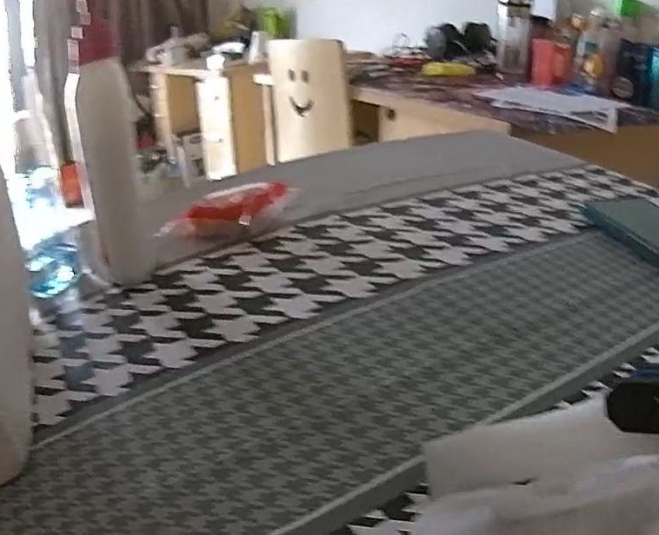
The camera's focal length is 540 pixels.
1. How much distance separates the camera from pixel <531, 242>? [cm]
35.2 centimetres
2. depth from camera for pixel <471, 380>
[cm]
22.8 centimetres
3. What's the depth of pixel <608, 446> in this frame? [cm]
15.8 centimetres
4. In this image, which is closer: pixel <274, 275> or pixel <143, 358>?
Pixel <143, 358>
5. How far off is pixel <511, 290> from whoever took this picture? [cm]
29.5 centimetres
